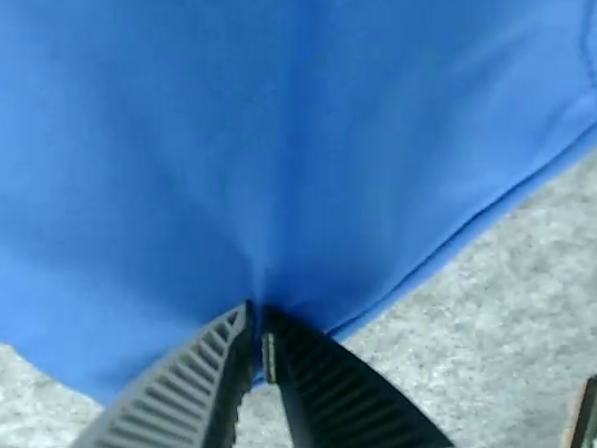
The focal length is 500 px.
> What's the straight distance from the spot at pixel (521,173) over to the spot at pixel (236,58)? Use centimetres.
approximately 7.0 cm
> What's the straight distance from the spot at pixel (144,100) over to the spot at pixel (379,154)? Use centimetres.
approximately 5.4 cm
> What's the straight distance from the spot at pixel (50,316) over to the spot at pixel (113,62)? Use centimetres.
approximately 8.2 cm
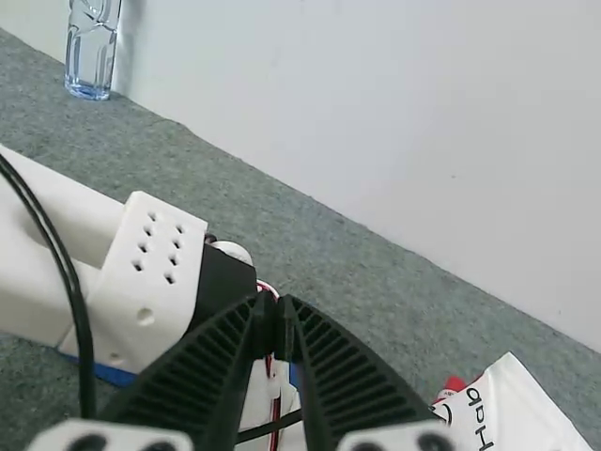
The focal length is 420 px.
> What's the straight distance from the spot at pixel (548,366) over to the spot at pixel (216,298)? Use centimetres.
approximately 54.0 cm
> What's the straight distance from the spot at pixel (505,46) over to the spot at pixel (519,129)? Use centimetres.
approximately 10.0 cm
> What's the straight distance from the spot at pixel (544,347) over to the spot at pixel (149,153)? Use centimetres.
approximately 59.5 cm
